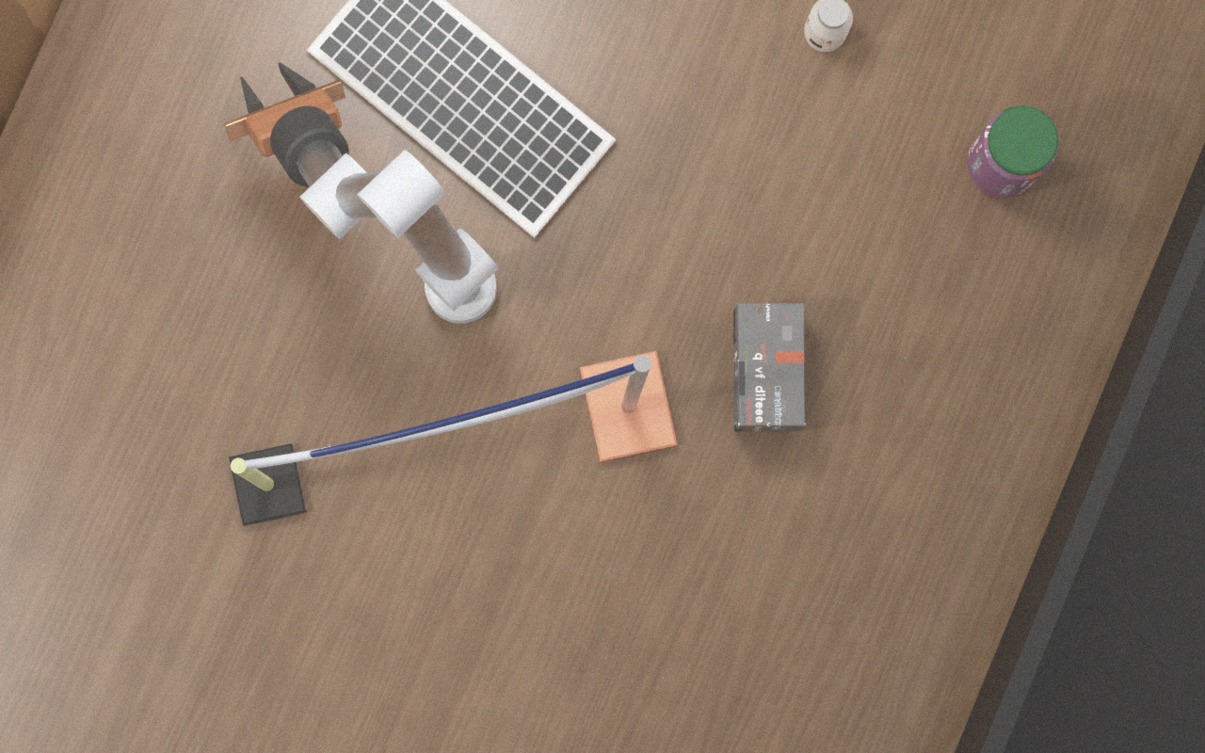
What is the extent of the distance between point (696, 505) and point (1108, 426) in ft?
1.384

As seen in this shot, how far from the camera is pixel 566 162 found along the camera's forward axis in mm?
3046

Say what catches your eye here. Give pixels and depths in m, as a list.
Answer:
- bottle (827, 24): 2.988 m
- keyboard (465, 103): 3.053 m

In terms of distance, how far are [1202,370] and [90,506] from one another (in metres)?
1.559

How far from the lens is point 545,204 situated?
304.2cm

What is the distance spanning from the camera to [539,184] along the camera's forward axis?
304.6cm

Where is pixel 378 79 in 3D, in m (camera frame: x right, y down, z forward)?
(-0.227, -0.302, 3.050)

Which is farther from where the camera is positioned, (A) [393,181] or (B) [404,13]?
(B) [404,13]

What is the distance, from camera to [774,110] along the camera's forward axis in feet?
10.081

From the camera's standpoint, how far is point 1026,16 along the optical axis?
10.128 ft

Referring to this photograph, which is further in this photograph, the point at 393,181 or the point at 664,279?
the point at 664,279

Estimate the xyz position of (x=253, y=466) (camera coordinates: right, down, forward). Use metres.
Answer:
(-0.319, 0.082, 2.742)

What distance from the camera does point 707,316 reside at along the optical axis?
3.051 m

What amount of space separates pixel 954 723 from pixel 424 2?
906mm

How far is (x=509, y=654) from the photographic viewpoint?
3.015m

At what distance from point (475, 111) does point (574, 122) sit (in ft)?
0.331

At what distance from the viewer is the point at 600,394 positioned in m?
3.026
